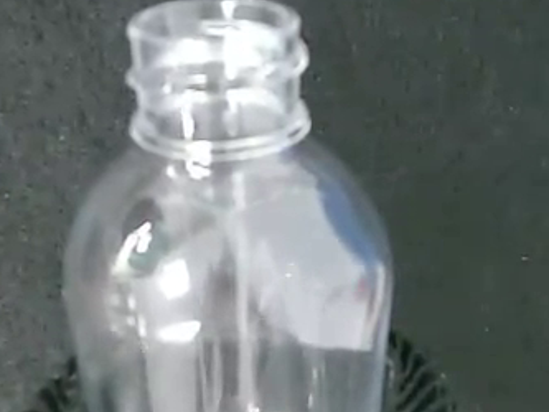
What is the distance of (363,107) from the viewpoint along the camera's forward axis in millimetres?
180

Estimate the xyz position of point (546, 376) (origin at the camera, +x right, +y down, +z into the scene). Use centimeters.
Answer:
(7.1, 4.4, 19.2)

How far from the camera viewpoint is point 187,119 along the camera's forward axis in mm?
160

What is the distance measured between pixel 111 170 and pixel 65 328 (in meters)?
0.040

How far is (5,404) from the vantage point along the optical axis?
0.583 ft

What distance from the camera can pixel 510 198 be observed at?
18.7 centimetres

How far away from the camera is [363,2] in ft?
0.585

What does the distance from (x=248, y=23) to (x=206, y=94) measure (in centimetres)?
2.1

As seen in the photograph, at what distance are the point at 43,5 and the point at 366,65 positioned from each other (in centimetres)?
7.5

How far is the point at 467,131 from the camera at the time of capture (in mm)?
184

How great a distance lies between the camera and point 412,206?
184 millimetres

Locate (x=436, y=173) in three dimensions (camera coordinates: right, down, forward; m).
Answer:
(0.040, -0.008, 0.184)

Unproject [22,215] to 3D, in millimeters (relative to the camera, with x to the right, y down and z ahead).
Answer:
(-59, 2, 174)

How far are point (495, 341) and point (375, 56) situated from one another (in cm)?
7.8

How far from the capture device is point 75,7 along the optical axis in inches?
6.74

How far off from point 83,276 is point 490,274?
0.100m

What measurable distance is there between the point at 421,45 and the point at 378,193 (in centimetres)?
3.6

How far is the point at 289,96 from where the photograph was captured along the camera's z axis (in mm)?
168
